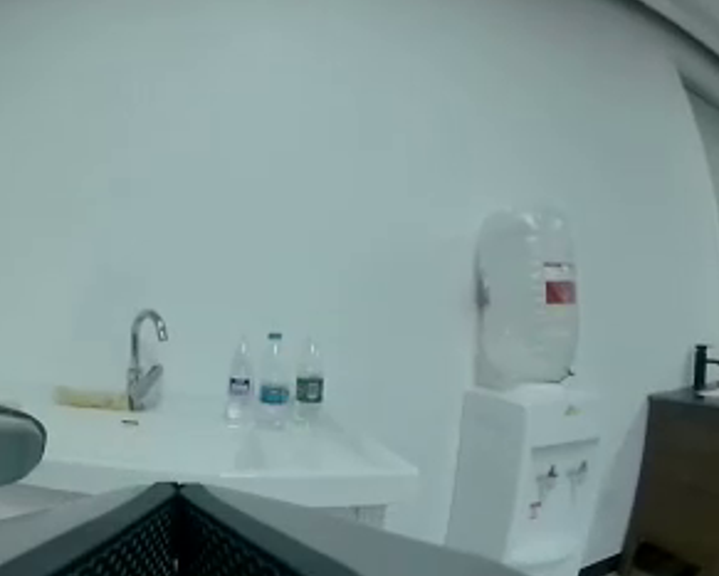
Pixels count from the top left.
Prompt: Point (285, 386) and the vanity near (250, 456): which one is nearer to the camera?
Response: Should be the vanity near (250, 456).

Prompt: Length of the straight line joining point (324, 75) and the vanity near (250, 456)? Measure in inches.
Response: Approximately 44.2 inches.

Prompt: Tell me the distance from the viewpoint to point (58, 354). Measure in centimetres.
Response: It's 77.0 centimetres away.

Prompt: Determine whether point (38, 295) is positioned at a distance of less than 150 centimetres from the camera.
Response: Yes.

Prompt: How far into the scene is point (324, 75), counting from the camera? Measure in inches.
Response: Approximately 45.3 inches.

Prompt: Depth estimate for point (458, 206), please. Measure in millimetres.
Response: I'd estimate 1239 millimetres.

